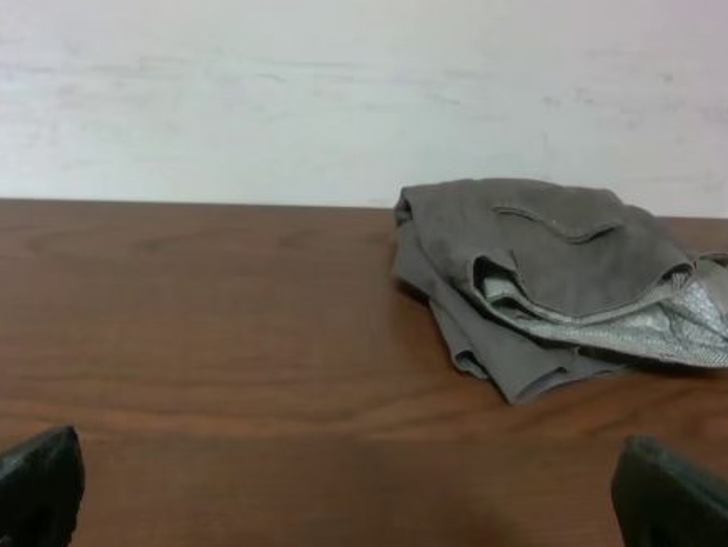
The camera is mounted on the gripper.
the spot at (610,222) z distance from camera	19 in
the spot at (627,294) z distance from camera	16 in
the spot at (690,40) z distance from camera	22 in
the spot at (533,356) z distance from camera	14 in
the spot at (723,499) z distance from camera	3 in
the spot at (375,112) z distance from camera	23 in
